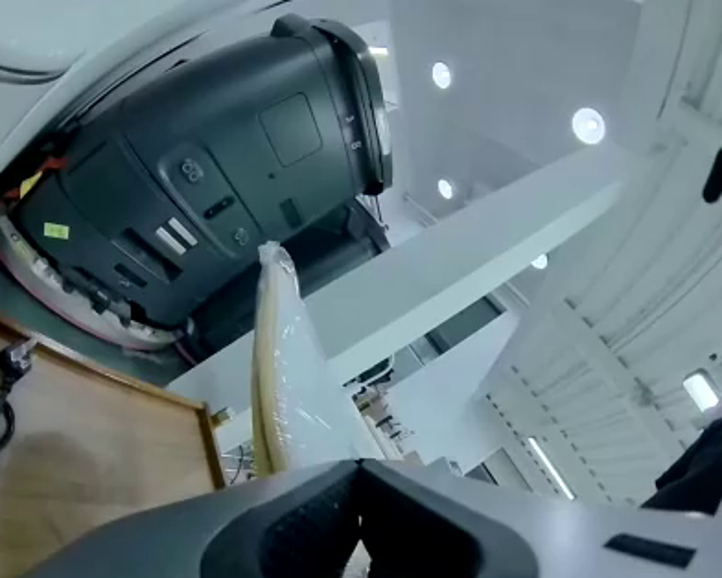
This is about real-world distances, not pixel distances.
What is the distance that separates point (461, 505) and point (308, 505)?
0.046 m

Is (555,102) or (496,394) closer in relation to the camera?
(555,102)

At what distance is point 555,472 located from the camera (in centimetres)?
294.2

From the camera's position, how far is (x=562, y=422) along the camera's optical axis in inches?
105.50

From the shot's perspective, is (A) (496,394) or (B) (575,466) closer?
(B) (575,466)

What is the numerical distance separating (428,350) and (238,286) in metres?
5.157

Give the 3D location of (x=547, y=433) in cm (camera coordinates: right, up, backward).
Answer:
(254.3, -186.7, -299.5)

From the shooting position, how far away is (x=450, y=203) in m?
5.505

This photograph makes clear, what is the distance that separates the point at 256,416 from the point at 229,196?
660 mm

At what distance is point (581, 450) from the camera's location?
2.465m

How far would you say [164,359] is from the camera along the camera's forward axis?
35.04 inches

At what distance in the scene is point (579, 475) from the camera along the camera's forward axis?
2.566 meters

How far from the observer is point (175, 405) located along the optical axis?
346 mm

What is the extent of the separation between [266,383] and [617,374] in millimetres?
2866

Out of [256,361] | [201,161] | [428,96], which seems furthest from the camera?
[428,96]

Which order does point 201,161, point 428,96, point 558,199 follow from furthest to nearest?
point 428,96 → point 558,199 → point 201,161

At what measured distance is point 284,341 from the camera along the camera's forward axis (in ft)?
0.600

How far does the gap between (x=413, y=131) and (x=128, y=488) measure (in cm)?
611.4

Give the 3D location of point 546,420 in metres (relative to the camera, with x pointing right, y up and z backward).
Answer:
(2.447, -1.651, -2.973)

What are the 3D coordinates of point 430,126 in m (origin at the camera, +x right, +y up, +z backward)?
(1.275, 3.087, -4.893)

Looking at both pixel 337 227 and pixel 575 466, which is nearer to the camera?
pixel 337 227

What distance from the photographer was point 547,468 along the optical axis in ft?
9.972

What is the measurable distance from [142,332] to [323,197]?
689mm
